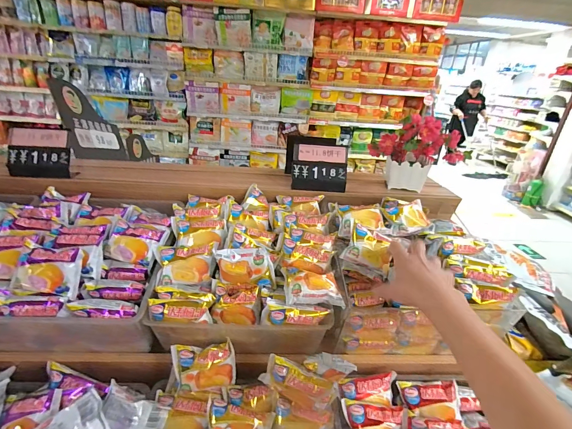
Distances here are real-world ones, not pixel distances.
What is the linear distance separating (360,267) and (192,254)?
0.30 meters

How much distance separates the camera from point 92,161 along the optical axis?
2.871 feet

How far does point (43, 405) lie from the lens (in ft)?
1.35

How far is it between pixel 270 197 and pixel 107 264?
1.103ft

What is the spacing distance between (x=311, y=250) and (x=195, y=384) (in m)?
0.27

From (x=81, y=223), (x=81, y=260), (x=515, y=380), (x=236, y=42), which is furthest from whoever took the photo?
(x=236, y=42)

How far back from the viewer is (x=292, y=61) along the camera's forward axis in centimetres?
267.2

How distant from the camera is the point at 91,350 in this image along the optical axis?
510 millimetres

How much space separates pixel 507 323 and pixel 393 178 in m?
0.35

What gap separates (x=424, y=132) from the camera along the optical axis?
0.65m

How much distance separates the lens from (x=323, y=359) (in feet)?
1.55

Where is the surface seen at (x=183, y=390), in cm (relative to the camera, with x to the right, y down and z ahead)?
(-15.7, 26.9, 46.8)

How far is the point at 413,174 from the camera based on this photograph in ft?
2.27

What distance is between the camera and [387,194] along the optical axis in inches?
28.72

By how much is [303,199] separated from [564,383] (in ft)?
1.85

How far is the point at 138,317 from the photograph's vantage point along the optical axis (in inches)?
17.87

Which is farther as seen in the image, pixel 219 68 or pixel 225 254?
pixel 219 68

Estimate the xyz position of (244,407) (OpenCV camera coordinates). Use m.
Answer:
(-0.064, 0.295, 0.469)

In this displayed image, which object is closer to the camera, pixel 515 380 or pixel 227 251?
pixel 515 380

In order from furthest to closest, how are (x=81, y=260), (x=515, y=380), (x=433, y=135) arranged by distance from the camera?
(x=433, y=135), (x=81, y=260), (x=515, y=380)

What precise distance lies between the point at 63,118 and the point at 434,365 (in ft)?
3.27

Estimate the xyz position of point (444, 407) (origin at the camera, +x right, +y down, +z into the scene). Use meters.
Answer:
(0.257, 0.314, 0.499)

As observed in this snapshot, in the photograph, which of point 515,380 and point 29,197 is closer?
point 515,380
